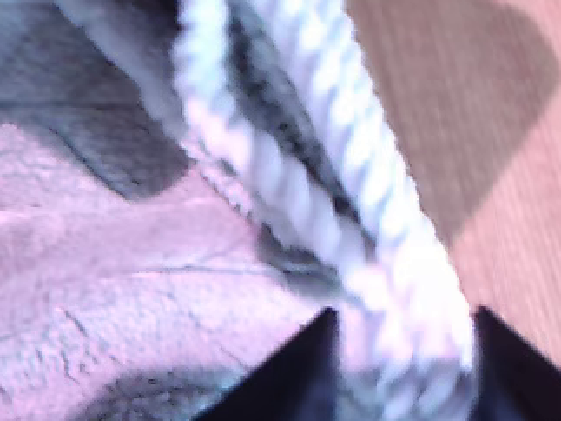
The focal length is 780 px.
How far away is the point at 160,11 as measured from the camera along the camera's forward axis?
0.477ft

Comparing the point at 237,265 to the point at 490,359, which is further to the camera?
the point at 237,265

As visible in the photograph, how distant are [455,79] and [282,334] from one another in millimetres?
78

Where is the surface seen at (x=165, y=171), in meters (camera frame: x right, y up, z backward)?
(-0.022, 0.008, -0.156)

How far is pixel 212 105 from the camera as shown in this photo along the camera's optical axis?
127mm

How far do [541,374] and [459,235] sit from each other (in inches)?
3.24

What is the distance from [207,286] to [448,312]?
47 millimetres

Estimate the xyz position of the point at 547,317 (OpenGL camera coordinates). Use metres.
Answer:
(0.063, -0.026, -0.182)

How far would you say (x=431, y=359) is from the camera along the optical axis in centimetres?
12.6

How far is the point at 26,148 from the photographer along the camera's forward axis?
150mm

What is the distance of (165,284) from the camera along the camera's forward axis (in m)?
0.149

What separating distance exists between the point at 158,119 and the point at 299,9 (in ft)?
0.141

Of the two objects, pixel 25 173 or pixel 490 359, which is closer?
pixel 490 359

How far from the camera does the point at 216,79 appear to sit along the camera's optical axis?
12.7cm

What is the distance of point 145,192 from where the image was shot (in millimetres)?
155

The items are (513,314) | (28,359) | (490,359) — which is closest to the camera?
(490,359)

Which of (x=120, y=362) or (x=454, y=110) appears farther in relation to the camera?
(x=454, y=110)

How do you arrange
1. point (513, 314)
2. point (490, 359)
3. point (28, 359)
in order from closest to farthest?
point (490, 359) < point (28, 359) < point (513, 314)

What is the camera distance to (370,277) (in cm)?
12.6

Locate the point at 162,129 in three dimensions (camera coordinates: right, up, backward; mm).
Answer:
(-23, 16, -156)

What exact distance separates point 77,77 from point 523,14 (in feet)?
0.364

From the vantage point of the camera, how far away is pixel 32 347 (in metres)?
0.142

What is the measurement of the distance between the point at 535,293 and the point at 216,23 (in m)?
0.104
